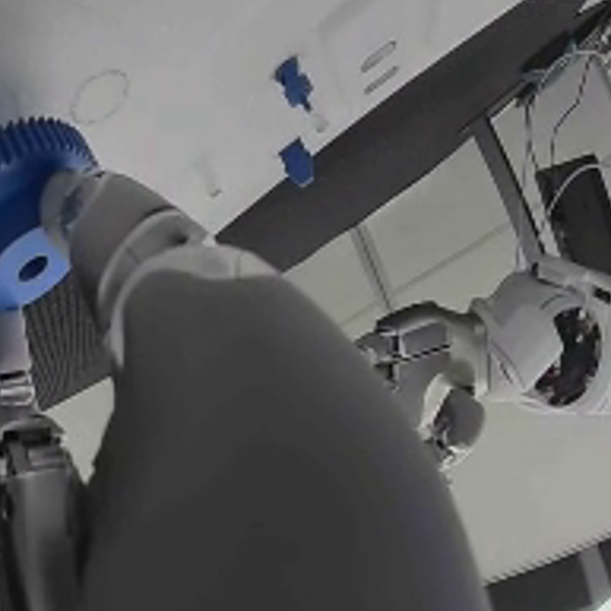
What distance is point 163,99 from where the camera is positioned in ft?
0.547

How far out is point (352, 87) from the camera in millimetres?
279

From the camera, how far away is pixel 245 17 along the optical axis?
0.157 metres

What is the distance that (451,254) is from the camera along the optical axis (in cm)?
152.9

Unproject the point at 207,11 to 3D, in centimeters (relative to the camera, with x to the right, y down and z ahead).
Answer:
(-2.7, -8.4, 14.0)

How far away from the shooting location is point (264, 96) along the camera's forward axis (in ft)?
0.747

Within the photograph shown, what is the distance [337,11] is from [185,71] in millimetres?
81

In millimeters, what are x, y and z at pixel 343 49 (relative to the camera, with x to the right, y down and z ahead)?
(26, -105, 220)

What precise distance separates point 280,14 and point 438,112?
1.518 feet

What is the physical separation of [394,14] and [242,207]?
210mm

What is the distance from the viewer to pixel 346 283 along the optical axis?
1.600m

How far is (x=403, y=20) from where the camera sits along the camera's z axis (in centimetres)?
23.3

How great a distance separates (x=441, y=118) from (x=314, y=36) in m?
0.490

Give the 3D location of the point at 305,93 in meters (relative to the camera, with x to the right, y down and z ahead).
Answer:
(0.005, -0.085, 0.216)

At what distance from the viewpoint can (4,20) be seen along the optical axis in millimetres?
81

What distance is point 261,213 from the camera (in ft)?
1.528

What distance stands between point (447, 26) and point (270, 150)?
0.145 m
